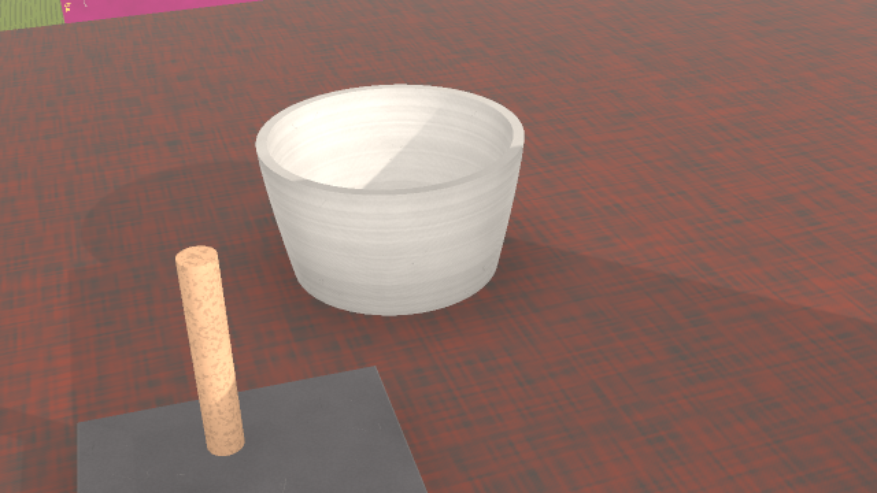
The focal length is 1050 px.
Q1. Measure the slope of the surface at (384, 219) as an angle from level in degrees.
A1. 82°

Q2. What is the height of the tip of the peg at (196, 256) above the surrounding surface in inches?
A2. 2.7 inches

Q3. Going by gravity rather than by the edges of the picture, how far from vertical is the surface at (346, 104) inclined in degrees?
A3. 6°

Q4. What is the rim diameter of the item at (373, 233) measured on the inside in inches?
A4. 3.9 inches

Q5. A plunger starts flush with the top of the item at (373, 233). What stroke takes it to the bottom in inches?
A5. 2.1 inches

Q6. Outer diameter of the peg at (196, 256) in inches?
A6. 0.5 inches

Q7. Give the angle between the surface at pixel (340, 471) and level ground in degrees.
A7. 0°

